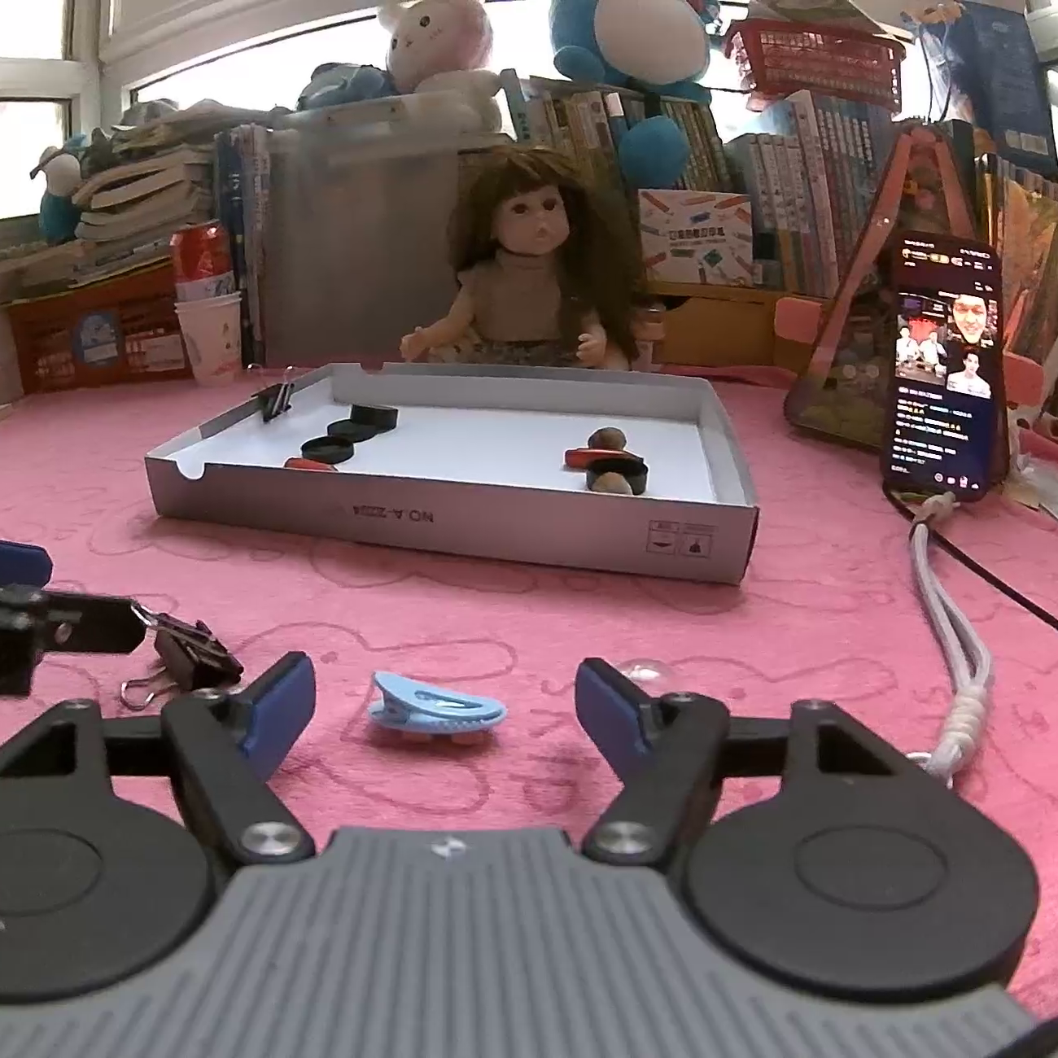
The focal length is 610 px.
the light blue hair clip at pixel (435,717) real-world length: 3.5 centimeters
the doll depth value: 50.2 centimeters
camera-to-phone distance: 27.7 centimeters
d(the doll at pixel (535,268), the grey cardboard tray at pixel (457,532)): 34.1 centimeters
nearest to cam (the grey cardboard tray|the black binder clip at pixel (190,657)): the black binder clip
